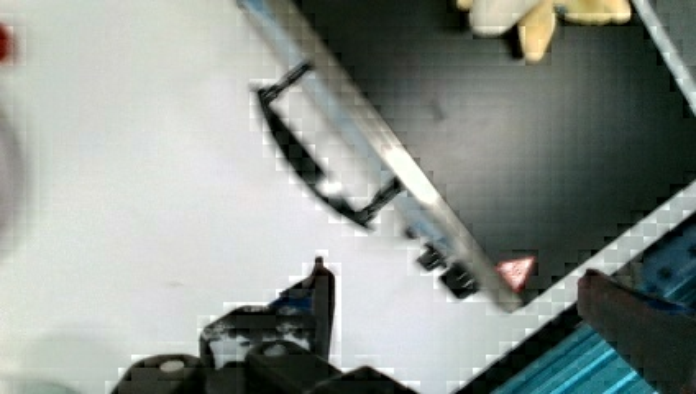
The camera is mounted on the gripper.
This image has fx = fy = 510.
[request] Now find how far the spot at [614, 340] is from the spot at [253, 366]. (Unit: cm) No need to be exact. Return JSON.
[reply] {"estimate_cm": 11}
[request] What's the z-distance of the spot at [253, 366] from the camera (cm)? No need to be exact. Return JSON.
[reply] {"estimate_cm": 10}
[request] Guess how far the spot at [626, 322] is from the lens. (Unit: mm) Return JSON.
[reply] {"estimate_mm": 142}
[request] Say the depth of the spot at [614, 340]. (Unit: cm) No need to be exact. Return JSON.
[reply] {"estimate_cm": 15}
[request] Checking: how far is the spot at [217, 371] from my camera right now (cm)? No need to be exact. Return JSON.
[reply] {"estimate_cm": 10}
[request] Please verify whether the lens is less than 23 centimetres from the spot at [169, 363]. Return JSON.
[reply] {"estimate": true}
